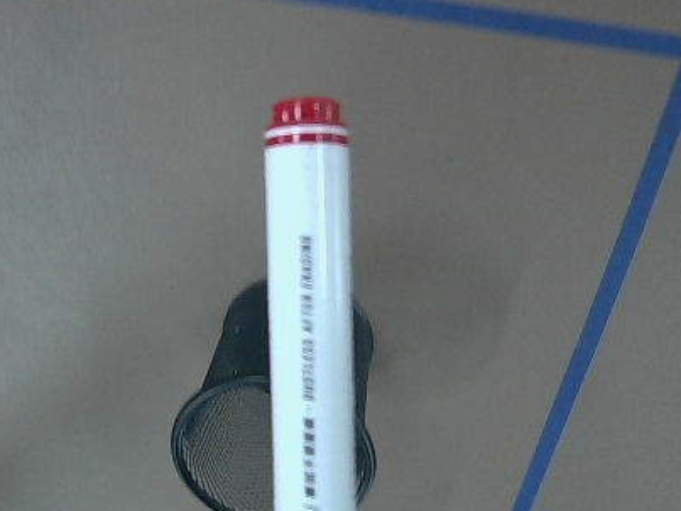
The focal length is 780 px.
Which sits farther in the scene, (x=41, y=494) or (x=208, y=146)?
(x=41, y=494)

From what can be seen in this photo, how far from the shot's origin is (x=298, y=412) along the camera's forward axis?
12.5 cm

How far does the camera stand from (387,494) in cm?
48.6

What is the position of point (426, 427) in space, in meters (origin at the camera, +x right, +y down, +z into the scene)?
(0.049, 0.099, 0.460)

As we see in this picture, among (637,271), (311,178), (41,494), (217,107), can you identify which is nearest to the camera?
(311,178)

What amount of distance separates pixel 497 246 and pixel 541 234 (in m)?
0.022

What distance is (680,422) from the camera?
44.7cm

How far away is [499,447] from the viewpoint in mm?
463

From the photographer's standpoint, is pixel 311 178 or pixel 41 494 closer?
pixel 311 178

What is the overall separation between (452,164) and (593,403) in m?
0.163

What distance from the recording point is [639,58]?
356mm

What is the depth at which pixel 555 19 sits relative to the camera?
1.151 ft

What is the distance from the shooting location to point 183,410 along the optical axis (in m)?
0.346

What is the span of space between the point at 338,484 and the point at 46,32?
12.27 inches

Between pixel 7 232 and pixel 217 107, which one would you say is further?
pixel 7 232

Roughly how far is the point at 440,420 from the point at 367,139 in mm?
174

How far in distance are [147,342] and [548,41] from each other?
0.265 m

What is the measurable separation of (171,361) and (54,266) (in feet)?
0.285

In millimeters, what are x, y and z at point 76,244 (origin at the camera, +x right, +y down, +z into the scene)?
(-144, -6, 418)

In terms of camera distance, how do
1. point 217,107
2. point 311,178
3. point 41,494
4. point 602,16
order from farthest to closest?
point 41,494 → point 217,107 → point 602,16 → point 311,178

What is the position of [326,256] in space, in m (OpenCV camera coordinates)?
(-0.002, 0.000, 0.124)

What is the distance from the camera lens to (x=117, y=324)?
44.2cm

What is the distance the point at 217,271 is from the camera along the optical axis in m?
0.420
